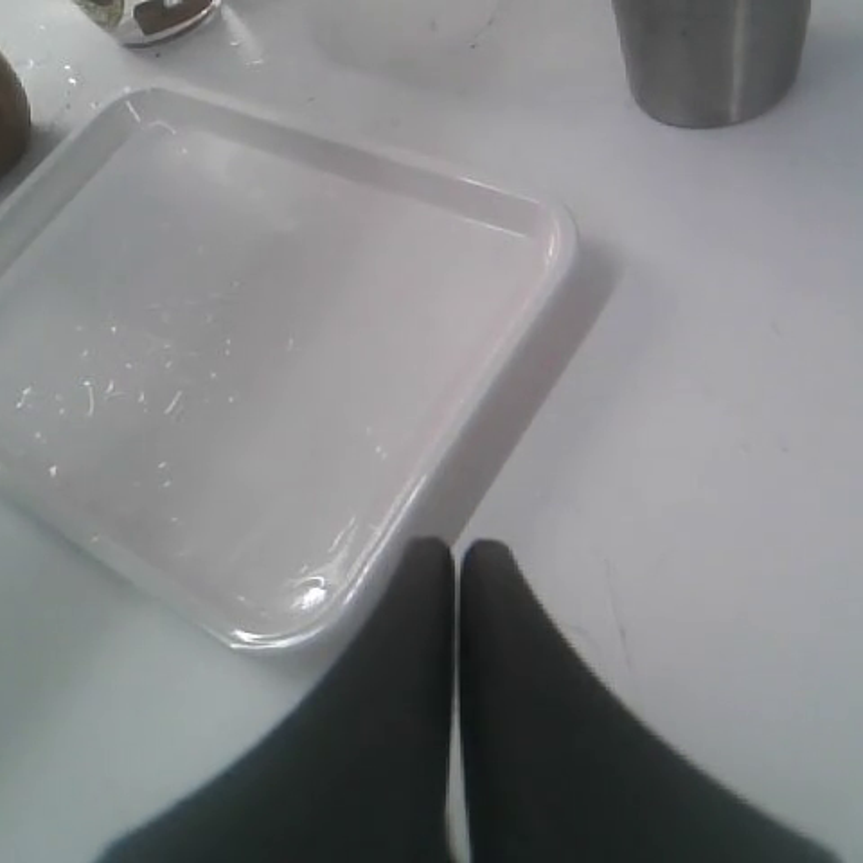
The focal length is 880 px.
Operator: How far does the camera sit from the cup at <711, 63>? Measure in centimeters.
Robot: 29.8
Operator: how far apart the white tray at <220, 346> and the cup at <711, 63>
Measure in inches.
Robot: 7.7
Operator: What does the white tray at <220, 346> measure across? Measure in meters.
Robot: 0.181
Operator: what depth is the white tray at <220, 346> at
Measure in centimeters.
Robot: 32.6
